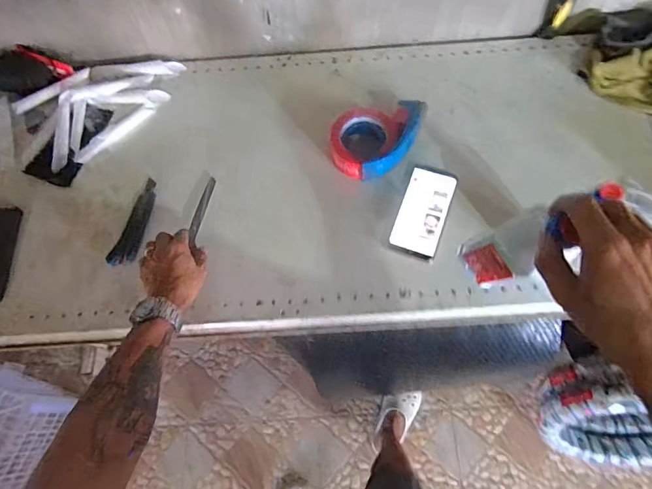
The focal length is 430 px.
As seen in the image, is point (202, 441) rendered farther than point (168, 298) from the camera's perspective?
Yes

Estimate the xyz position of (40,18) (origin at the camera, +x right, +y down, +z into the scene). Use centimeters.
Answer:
(-50.2, -39.7, 75.2)

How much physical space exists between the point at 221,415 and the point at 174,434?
5.35 inches

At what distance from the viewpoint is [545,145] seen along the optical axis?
29.98 inches

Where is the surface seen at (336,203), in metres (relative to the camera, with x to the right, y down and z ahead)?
(0.018, -0.067, 0.700)

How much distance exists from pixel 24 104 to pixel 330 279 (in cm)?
65.5

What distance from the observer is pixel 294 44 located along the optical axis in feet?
2.725

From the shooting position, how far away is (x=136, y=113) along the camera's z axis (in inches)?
31.21

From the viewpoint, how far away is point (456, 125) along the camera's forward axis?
2.560ft

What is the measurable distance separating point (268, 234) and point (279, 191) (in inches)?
3.16

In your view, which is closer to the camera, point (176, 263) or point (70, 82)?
point (176, 263)

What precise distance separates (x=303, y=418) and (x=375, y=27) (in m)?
1.051

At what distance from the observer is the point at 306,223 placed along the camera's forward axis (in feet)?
2.282

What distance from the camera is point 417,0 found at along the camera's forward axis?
75.4 cm

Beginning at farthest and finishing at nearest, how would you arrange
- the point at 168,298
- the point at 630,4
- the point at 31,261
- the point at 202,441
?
1. the point at 202,441
2. the point at 630,4
3. the point at 31,261
4. the point at 168,298

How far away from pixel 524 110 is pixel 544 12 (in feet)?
0.598

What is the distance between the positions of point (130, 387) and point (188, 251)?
208 mm

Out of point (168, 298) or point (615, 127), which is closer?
point (168, 298)

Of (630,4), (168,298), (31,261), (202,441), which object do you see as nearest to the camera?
(168,298)

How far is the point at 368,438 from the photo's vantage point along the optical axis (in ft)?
4.096

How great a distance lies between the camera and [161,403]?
1.191 m

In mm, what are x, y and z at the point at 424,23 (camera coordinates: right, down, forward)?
(183, -409, 791)

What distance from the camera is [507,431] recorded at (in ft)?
4.047
